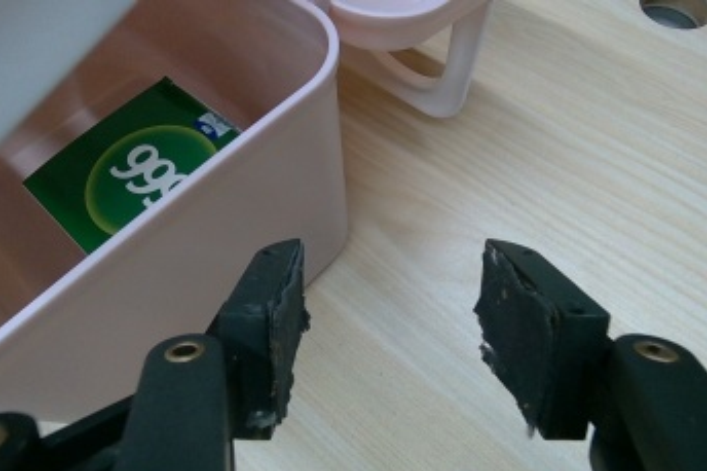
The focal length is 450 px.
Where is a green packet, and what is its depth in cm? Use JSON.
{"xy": [136, 155], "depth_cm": 18.1}
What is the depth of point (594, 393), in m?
0.073
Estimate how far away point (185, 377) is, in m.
0.062
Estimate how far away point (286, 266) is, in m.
0.091
